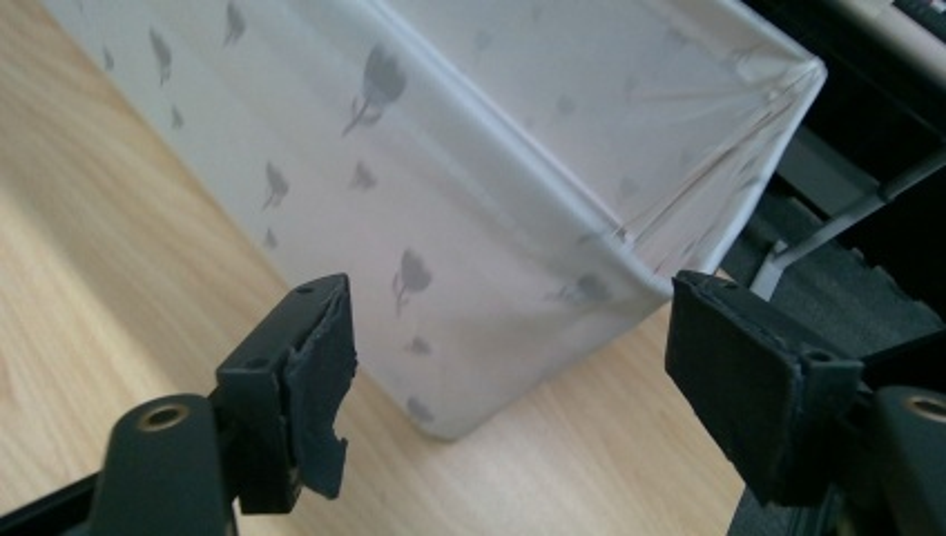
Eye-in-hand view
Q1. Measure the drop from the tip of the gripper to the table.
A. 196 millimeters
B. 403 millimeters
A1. A

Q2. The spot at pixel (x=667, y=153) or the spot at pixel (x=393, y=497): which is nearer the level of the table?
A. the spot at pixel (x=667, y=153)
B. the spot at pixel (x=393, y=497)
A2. B

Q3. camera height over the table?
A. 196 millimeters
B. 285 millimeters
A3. B

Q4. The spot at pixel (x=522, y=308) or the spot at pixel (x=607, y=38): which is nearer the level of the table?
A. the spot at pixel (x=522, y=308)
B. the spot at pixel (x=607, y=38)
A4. B

